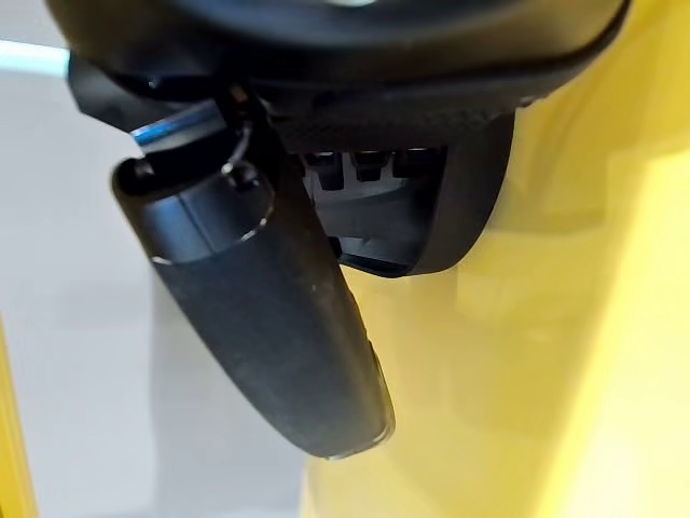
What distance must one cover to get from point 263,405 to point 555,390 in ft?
0.403

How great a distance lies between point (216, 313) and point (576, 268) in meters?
0.131

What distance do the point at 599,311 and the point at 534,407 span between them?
53 millimetres

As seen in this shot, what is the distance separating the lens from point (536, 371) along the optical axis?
0.467 ft

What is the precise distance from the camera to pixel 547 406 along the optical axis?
5.49 inches

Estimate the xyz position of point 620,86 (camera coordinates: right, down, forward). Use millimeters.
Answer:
(95, -62, 111)

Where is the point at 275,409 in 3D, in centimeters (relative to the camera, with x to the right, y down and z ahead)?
(-1.7, 3.4, 7.9)

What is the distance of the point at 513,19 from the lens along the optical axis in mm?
40

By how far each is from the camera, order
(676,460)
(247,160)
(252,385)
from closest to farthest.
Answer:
(247,160)
(252,385)
(676,460)

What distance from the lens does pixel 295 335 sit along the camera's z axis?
6.6cm

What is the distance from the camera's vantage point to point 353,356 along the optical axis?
3.05 inches

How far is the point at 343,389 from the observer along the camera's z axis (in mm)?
80

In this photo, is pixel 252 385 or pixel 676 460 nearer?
pixel 252 385

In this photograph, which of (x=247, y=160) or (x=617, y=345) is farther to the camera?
(x=617, y=345)

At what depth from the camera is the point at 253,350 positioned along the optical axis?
66 mm

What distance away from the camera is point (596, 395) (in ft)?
0.403

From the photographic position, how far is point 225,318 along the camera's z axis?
61mm

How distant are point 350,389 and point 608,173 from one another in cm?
11.7

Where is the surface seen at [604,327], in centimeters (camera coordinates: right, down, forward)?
(9.5, 2.2, 11.9)

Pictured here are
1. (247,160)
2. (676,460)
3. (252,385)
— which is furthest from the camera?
(676,460)

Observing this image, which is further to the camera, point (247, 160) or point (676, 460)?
point (676, 460)

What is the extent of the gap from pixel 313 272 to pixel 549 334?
12.0 centimetres
